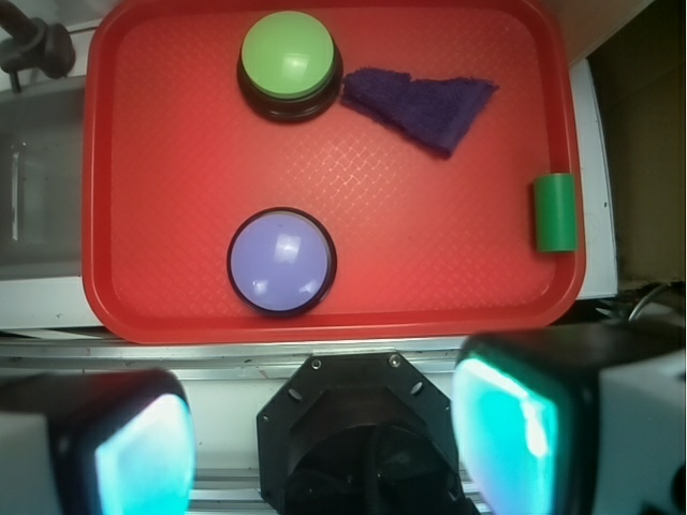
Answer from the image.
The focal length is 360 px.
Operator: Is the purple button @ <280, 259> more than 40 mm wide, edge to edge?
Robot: Yes
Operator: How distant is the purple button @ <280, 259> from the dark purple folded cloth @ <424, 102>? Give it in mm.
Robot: ~171 mm
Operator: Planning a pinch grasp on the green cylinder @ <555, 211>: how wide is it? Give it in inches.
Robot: ~1.2 in
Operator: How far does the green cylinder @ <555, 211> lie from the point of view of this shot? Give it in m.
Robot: ~0.273 m
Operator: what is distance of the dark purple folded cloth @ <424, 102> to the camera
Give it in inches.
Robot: ~11.1 in
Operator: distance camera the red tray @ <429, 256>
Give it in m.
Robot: ~0.292 m
